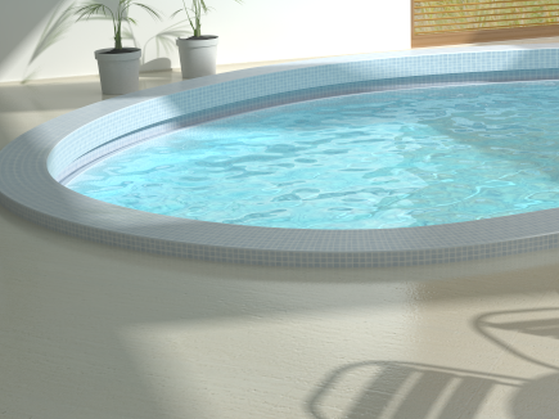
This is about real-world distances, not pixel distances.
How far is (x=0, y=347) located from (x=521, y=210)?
3.66m

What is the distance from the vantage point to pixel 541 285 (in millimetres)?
5069

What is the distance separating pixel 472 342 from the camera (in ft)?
14.7

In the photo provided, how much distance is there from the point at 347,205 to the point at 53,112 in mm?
3081

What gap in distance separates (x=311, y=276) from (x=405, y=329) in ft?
2.47

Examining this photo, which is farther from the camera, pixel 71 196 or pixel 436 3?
pixel 436 3

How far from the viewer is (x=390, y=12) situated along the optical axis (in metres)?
11.8

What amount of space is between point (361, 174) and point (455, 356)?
379 cm

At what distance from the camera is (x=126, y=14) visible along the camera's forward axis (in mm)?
10868

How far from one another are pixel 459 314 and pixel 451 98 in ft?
20.3

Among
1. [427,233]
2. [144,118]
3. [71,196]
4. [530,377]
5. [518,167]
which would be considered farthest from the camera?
[144,118]

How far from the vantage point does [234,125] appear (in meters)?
9.81

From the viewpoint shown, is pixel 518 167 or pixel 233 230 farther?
pixel 518 167

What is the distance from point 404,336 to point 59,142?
3.95m

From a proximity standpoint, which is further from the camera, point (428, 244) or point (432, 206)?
point (432, 206)

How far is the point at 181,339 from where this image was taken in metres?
4.61

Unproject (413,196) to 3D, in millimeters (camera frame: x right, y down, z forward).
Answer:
(879, -91, 7487)

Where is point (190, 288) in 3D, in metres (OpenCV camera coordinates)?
(-0.40, 0.35, 5.18)

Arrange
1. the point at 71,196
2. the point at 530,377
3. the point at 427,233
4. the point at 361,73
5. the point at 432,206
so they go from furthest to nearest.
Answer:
1. the point at 361,73
2. the point at 432,206
3. the point at 71,196
4. the point at 427,233
5. the point at 530,377

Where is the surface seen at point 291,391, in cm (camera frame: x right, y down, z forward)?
(4, 65, 413)

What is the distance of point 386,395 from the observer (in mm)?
4072

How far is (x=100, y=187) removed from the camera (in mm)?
7949

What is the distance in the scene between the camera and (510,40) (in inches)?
485
